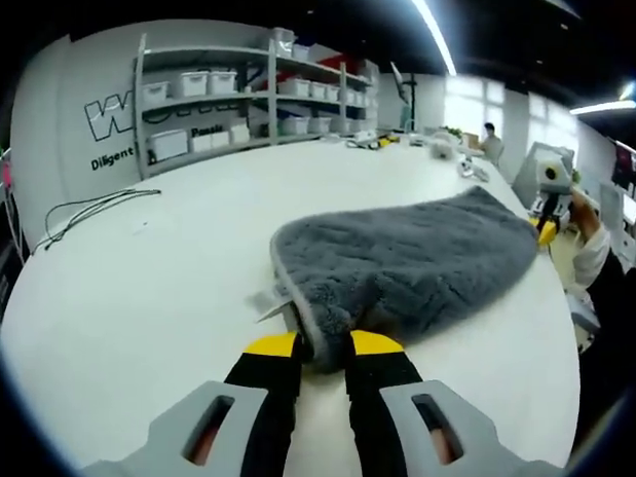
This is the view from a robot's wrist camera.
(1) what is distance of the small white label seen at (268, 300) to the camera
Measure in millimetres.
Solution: About 165 millimetres.
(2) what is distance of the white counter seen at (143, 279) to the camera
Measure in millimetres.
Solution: About 177 millimetres.
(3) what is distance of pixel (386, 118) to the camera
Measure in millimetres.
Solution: About 4757 millimetres.
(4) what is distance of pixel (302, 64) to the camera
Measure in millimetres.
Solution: About 2252 millimetres.
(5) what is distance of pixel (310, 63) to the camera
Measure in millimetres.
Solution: About 2280 millimetres.
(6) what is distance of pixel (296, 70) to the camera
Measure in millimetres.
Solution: About 2530 millimetres.
